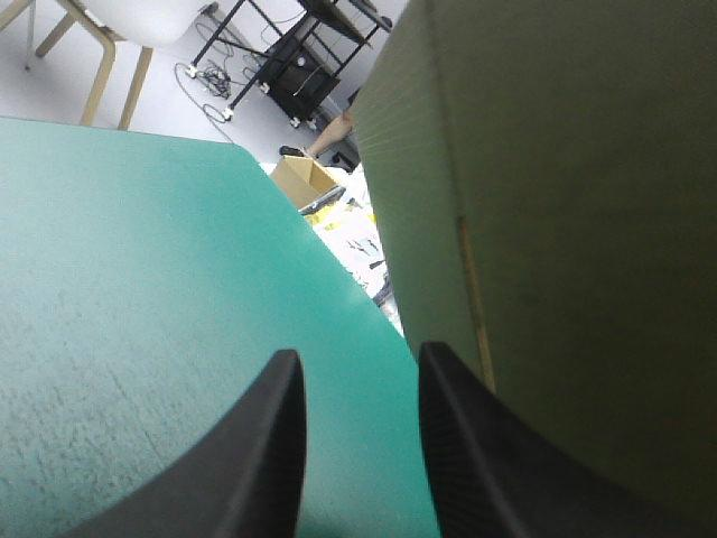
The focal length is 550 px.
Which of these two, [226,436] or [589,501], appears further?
[226,436]

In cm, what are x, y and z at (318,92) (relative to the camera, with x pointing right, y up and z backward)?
(-26.3, 111.4, -414.8)

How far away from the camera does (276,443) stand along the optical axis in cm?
8.7

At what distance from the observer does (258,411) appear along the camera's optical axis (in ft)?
0.295

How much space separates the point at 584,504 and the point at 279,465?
4.7 centimetres

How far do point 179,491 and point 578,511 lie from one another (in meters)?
0.047

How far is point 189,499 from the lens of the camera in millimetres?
67

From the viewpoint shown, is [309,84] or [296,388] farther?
[309,84]

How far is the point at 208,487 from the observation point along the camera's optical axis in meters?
0.070

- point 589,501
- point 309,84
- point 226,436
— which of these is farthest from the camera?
point 309,84

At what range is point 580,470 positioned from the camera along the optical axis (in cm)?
7.0

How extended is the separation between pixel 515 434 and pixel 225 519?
0.042 m

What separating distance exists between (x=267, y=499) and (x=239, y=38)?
4596mm

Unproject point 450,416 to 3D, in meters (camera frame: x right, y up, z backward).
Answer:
(0.015, -0.028, -0.087)

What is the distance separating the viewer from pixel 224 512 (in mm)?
63

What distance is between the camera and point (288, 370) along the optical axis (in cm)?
10.4

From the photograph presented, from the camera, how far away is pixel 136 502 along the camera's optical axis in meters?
0.067
